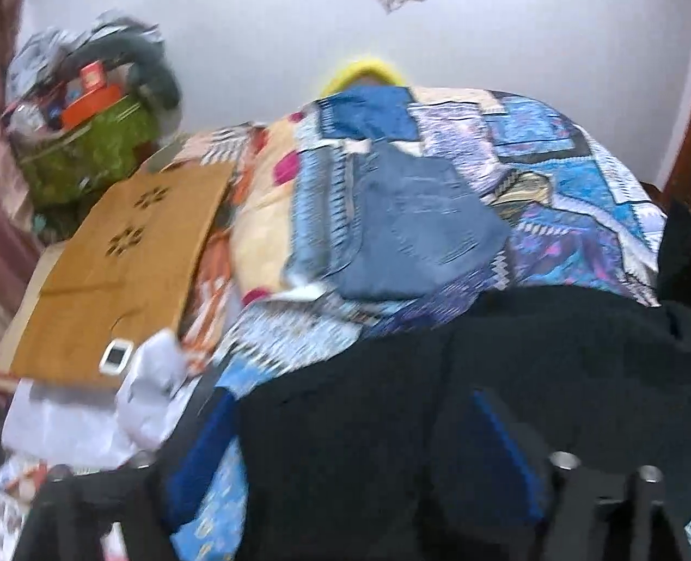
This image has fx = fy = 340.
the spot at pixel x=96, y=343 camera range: 345 mm
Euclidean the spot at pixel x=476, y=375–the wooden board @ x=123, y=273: 489 mm
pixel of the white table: Not in frame
